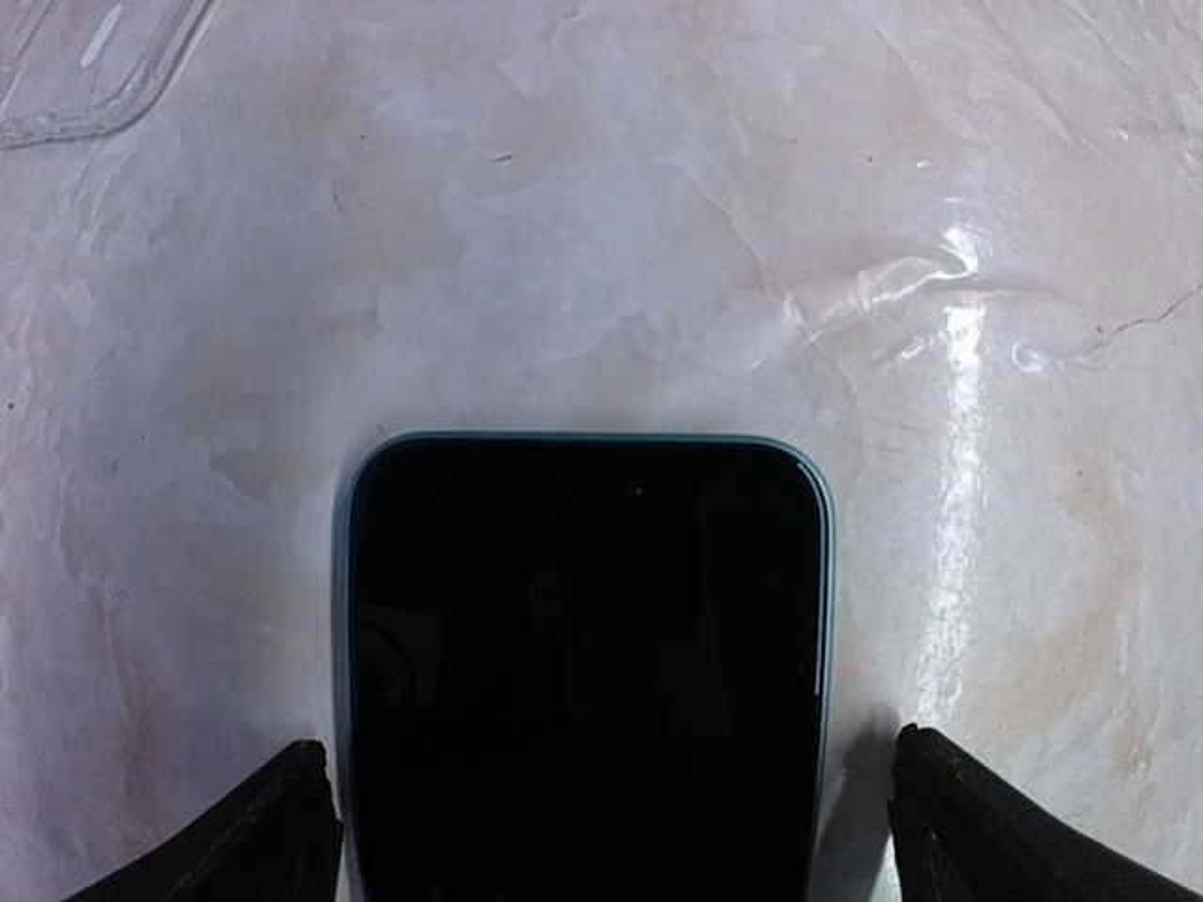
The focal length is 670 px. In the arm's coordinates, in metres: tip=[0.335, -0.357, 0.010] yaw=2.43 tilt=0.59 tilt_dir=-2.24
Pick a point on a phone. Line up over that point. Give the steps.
Phone: pixel (591, 615)
Going straight down, the gripper lands at: (611, 781)
Offset right in the picture: about -0.002 m
Offset up in the picture: about 0.027 m
Picture right, in the arm's axes = (cos(yaw), sin(yaw)) = (cos(2.43), sin(2.43)) = (-0.757, 0.653)
Picture up, in the arm's axes = (-sin(yaw), cos(yaw)) = (-0.653, -0.757)
Move = offset right * picture right + offset up * picture up = -0.002 * (-0.757, 0.653) + 0.027 * (-0.653, -0.757) = (-0.016, -0.022) m
Goal = tip + move = (0.335, -0.357) + (-0.016, -0.022) = (0.319, -0.379) m
Length of the move = sqrt((-0.016)^2 + (-0.022)^2) = 0.027 m
Lined up before moving (within 0.02 m)? 0.027 >= 0.02, so no
